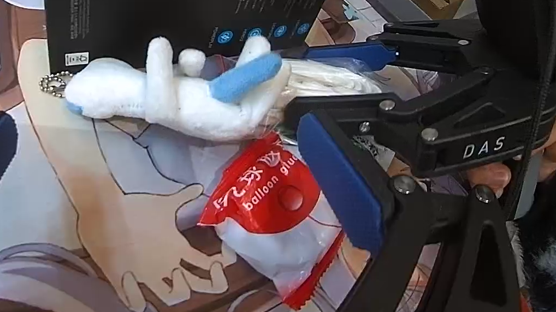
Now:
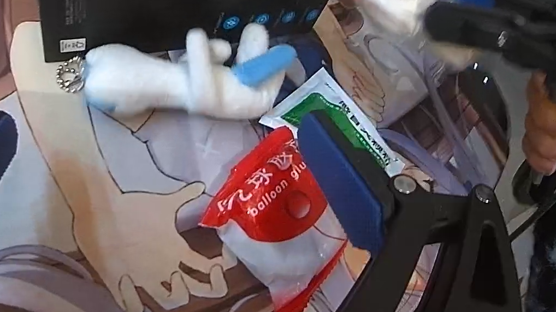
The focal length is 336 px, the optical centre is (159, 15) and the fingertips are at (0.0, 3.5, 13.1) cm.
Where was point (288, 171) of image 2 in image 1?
[277, 167]
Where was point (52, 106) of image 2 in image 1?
[57, 115]
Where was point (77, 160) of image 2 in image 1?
[81, 164]
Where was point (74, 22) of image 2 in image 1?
[78, 36]
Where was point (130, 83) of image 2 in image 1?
[130, 91]
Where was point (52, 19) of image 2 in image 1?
[58, 33]
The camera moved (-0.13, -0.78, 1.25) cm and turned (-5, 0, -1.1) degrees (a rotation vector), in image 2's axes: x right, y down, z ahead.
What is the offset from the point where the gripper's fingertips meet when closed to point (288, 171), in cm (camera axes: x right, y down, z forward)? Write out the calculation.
In image 1: (277, 167)
Lens distortion: large, but it mostly cancels out here
Corrected for the turn = (277, 167) rotated by (5, 0, 1.1) degrees = (270, 135)
Shift in y = 135 - 171 = -36 px
Pixels from centre = 135 - 15 = 120 px
Depth = (focal length * move down - pixels from centre * move ahead) / shift = (336 * (-0.78) - 120 * 1.25) / (-36) = (-262.08 - 150) / (-36) = -412.08 / (-36) = 11.4 cm
Right of the camera ≈ 5.0 cm
Down from the camera ≈ 6.1 cm
From the fingertips = (right, down, depth) - fingertips = (5.0, 6.1, 11.4) - (0.0, 3.5, 13.1) = (5.0, 2.6, -1.7) cm
Is that point where the fingertips would close? no
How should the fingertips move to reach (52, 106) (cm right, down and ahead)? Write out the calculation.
In image 1: (57, 115)
Lens distortion: small
Corrected for the turn = (57, 115) rotated by (5, 0, 1.1) degrees = (58, 82)
Shift in y = 82 - 106 = -24 px
Pixels from centre = 82 - 15 = 67 px
Depth = (focal length * move down - pixels from centre * move ahead) / shift = (336 * (-0.78) - 67 * 1.25) / (-24) = (-262.08 - 83.75) / (-24) = -345.83 / (-24) = 14.4 cm
Right of the camera ≈ -4.9 cm
Down from the camera ≈ 4.1 cm
From the fingertips = (right, down, depth) - fingertips = (-4.9, 4.1, 14.4) - (0.0, 3.5, 13.1) = (-4.9, 0.6, 1.3) cm
Is that point where the fingertips would close? maybe
